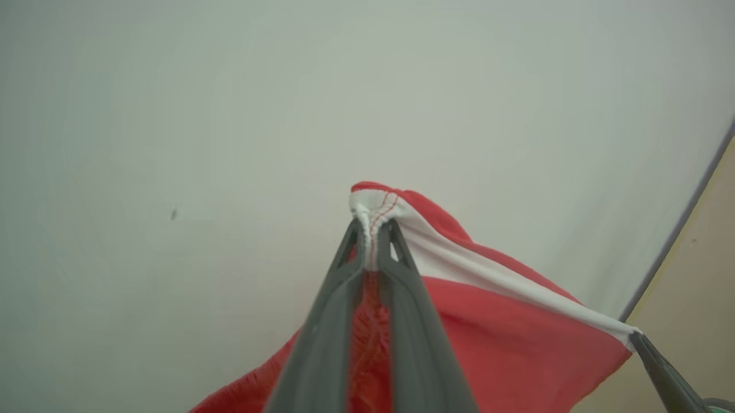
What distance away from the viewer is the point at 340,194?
0.997ft

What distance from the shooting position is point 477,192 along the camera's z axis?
409mm

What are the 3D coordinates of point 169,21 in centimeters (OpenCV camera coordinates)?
(-14.8, -14.6, 19.5)

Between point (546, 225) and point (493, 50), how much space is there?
37.9 centimetres

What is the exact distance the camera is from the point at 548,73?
0.42 m

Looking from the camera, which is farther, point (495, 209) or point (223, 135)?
point (495, 209)

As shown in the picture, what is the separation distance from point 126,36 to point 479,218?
0.44 m

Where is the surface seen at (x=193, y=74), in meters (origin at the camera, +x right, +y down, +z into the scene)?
(-0.138, -0.113, 0.211)

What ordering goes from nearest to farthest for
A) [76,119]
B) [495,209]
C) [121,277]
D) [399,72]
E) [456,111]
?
[76,119] → [121,277] → [399,72] → [456,111] → [495,209]

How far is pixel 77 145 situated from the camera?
187 millimetres

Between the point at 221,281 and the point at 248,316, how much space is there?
5.1 centimetres

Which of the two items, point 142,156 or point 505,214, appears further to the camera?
point 505,214

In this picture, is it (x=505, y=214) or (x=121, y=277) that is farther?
(x=505, y=214)

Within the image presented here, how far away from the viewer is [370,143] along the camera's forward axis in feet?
0.99

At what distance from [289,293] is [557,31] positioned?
55.1 centimetres

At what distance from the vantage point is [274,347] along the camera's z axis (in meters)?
0.31

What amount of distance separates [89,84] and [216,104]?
0.08 m

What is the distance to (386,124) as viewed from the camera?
0.30 m

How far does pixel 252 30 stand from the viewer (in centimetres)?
22.2

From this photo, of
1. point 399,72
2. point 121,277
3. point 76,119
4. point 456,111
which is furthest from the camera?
point 456,111

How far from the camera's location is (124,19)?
0.18 metres

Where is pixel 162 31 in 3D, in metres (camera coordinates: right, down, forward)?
(-0.152, -0.138, 0.194)

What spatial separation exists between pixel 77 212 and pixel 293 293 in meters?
0.20
